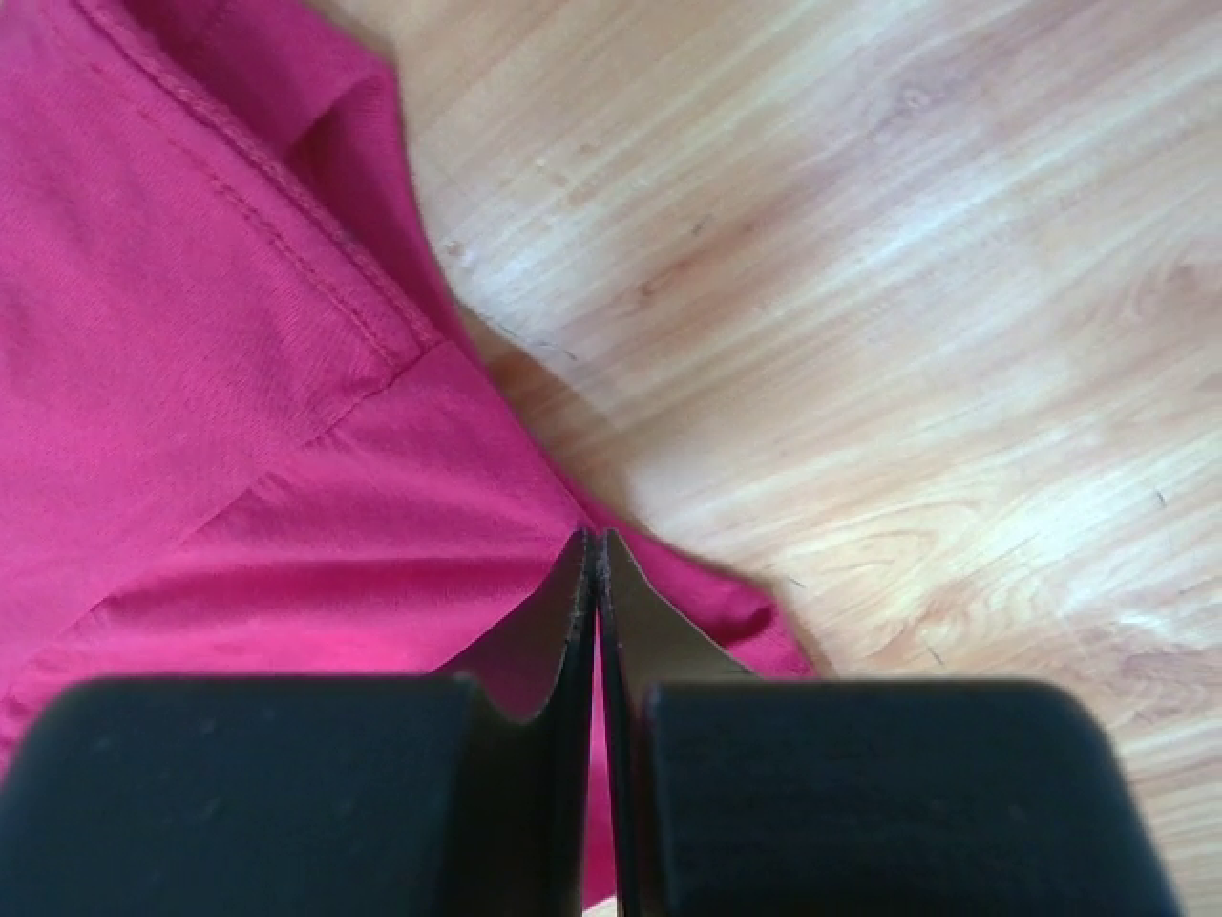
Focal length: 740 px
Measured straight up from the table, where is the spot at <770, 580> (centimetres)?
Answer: roughly 0.0 centimetres
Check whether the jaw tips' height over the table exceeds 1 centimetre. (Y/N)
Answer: Y
